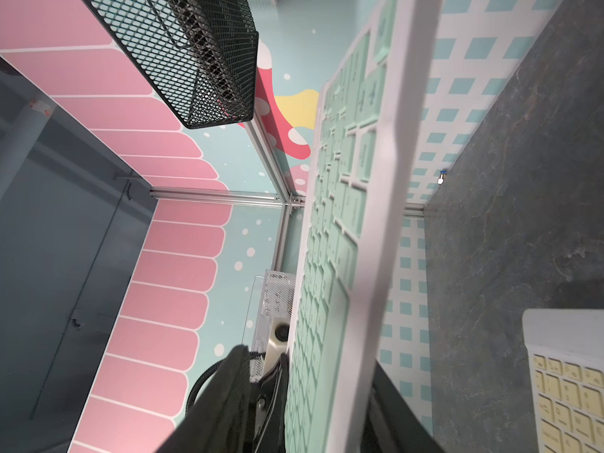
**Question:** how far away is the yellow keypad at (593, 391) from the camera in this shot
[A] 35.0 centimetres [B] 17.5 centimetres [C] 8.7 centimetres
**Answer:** B

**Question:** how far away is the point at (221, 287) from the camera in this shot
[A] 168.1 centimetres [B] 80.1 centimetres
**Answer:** B

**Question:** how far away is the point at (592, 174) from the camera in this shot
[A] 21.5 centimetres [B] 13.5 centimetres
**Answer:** A

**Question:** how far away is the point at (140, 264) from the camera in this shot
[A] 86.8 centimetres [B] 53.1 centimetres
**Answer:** A

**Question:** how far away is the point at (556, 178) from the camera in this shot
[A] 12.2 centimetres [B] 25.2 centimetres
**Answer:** B

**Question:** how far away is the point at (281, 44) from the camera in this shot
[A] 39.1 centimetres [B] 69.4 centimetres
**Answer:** A

